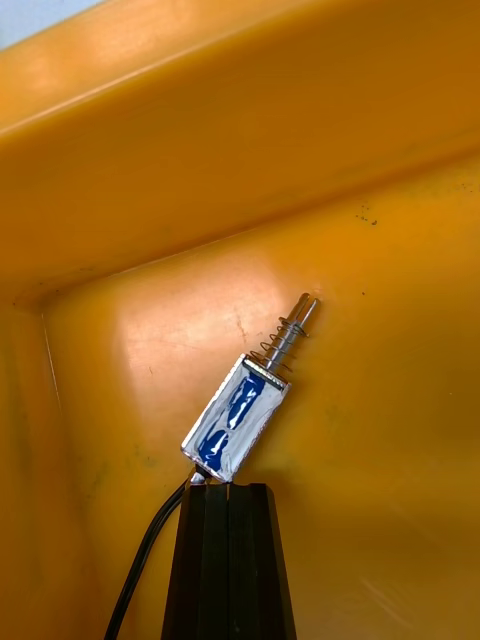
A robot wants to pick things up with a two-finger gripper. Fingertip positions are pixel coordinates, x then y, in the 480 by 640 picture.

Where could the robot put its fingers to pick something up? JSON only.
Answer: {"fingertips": [[199, 354], [312, 433]]}

